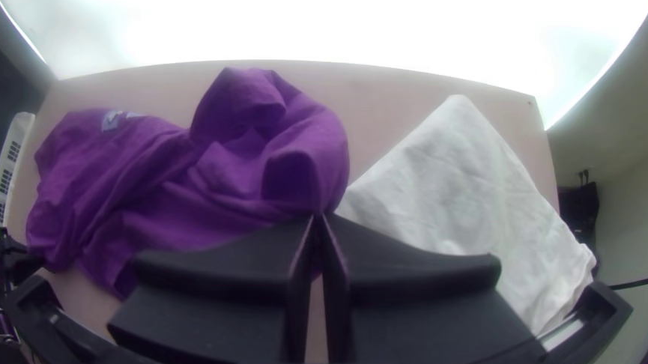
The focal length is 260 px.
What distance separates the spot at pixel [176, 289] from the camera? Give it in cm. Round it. 4 centimeters
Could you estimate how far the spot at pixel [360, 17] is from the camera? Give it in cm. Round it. 37 centimeters
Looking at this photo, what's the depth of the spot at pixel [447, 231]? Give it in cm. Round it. 22 centimeters
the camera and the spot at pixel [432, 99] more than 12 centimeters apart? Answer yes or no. yes
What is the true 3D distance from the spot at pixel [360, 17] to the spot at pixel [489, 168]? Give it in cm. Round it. 33 centimeters
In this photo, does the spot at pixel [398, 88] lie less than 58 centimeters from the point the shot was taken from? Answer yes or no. yes
